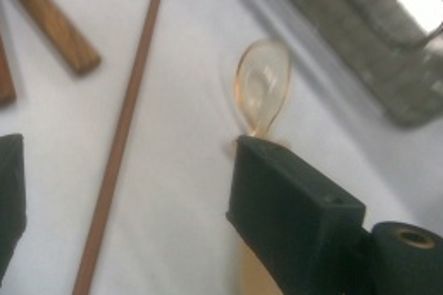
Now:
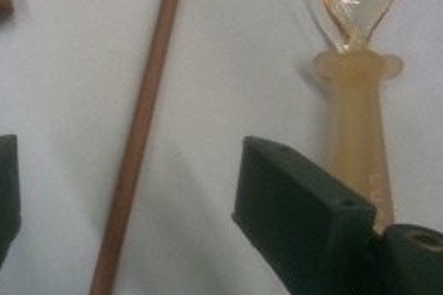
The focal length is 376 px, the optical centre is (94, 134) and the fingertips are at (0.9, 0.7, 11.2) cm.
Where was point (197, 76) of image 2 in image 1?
[150, 151]
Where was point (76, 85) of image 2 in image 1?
[61, 155]
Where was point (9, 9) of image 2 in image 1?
[13, 97]
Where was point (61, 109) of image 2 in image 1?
[49, 173]
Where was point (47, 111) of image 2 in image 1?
[39, 174]
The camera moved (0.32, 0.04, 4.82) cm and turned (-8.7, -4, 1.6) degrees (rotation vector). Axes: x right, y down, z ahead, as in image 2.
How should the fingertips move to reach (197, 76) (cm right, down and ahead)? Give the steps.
Same point in image 1: (150, 151)
Lens distortion: small
Without the rotation = (150, 151) rotated by (8.7, 4, -1.6) degrees = (177, 92)
Parallax in x = 177 - 197 = -20 px
Pixels from centre = 177 - 94 = 83 px
Depth = (focal length × move right - pixels from centre × move ahead) / parallax = (376 × 0.32 - 83 × 4.82) / (-20) = (120.32 - 400.06) / (-20) = -279.74 / (-20) = 14.0 cm
Right of the camera = (x - centre x) × depth / focal length = (197 - 94) × 14.0 / 376 = 3.8 cm
Down from the camera = (y - centre y) × depth / focal length = (76 - 134) × 14.0 / 376 = -2.2 cm
Offset = (right, down, depth) - fingertips = (3.8, -2.2, 14.0) - (0.9, 0.7, 11.2) = (2.9, -2.9, 2.8) cm
If I closed now, would that point be between the fingertips? no
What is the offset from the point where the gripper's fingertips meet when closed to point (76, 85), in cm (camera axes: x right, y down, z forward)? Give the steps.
Same point in image 1: (61, 155)
Lens distortion: small
Without the rotation = (61, 155) rotated by (8.7, 4, -1.6) degrees = (87, 98)
Parallax in y = 98 - 85 = 13 px
Pixels from centre = 98 - 134 = -36 px
Depth = (focal length × move down - pixels from centre × move ahead) / parallax = (376 × 0.04 - (-36) × 4.82) / 13 = (15.04 - (-173.52)) / 13 = 188.56 / 13 = 14.5 cm
Right of the camera = (x - centre x) × depth / focal length = (76 - 94) × 14.5 / 376 = -0.7 cm
Down from the camera = (y - centre y) × depth / focal length = (85 - 134) × 14.5 / 376 = -1.9 cm
Offset = (right, down, depth) - fingertips = (-0.7, -1.9, 14.5) - (0.9, 0.7, 11.2) = (-1.6, -2.6, 3.3) cm
If I closed now, would that point be between the fingertips? no
